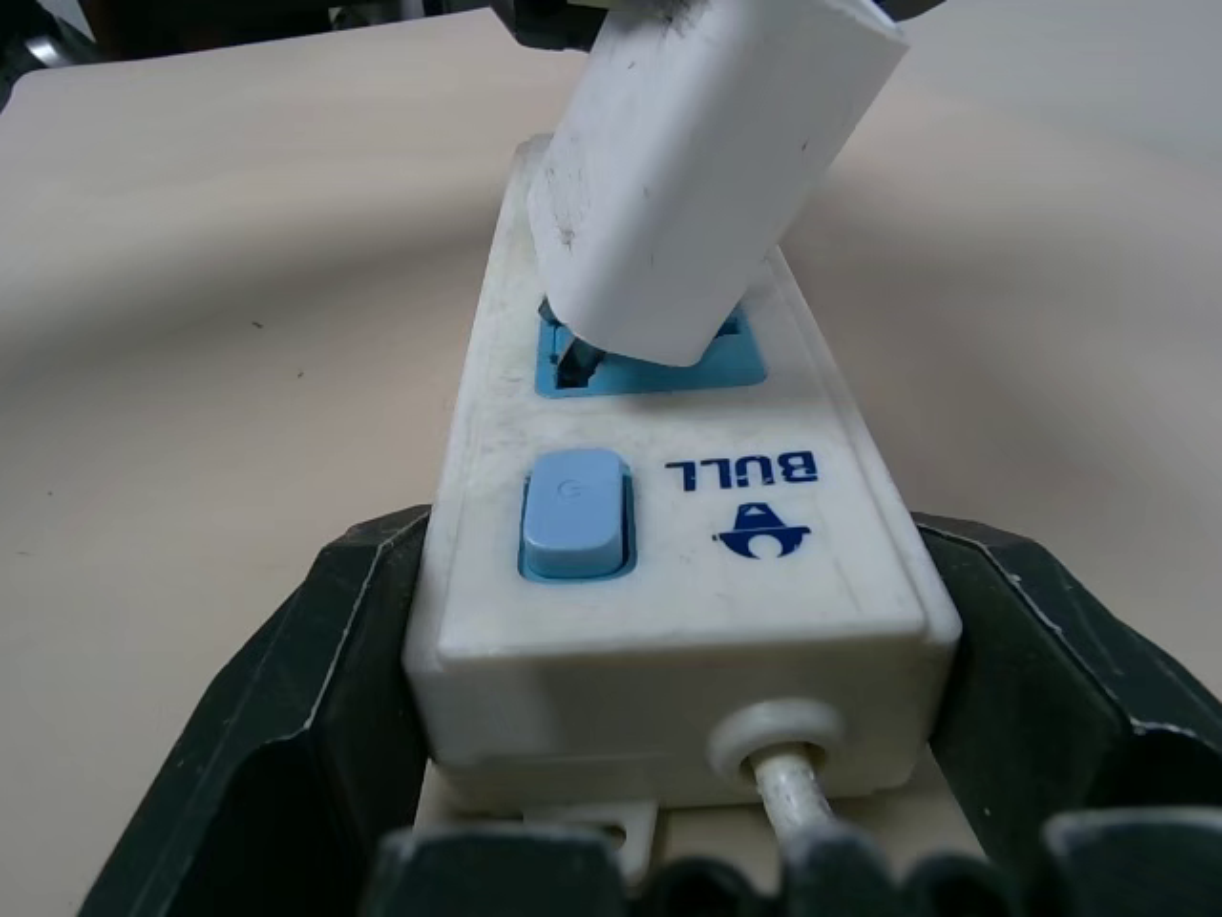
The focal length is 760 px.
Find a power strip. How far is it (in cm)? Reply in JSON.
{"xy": [774, 610], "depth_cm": 7.3}
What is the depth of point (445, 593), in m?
0.08
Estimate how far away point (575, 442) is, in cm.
9.5
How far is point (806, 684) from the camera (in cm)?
7.4
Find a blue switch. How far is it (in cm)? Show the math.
Location: (575, 514)
Opposite edges: (524, 514), (627, 514)
Span in pixels = 627 − 524 = 103 px
Actual span ≈ 1.1 cm
Depth = focal length × actual span ÷ span in pixels = 760 × 1.1 ÷ 103 = 8.1 cm
